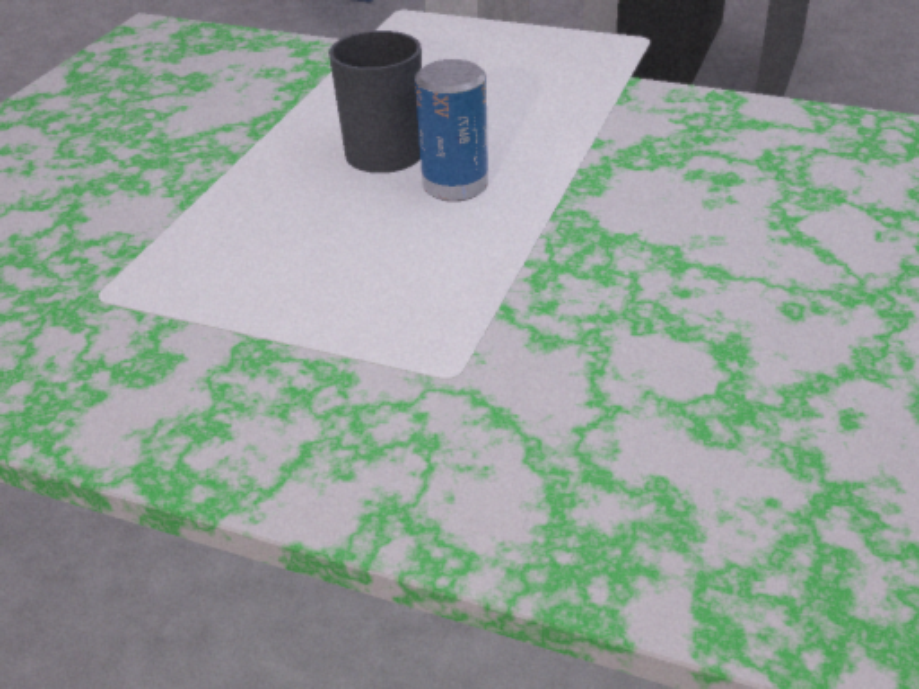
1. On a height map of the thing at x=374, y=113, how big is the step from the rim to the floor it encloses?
11 centimetres
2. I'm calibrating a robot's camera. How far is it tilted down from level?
39 degrees
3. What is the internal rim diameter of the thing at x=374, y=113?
8 centimetres
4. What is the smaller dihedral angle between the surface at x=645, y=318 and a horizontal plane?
0 degrees
